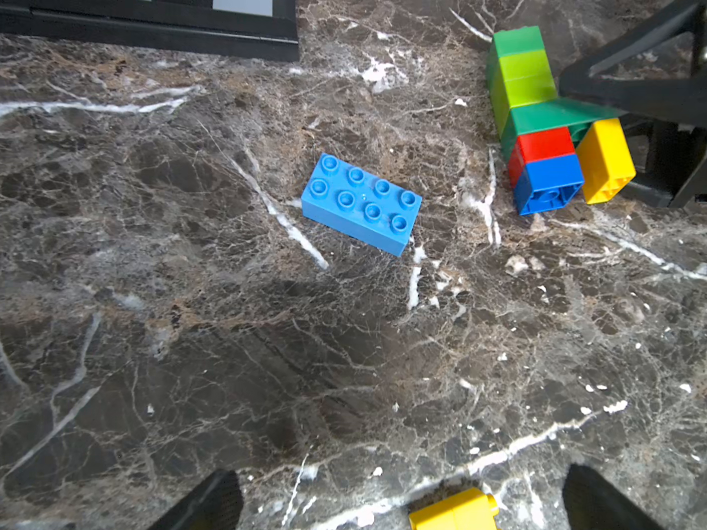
Would the brick assembly be on the right or left hand side of a person looking over the camera's shoulder?
a. left
b. right
=> b
Where, right or left, would the brick assembly be in a left-right mirrored copy of the picture?
a. left
b. right
=> a
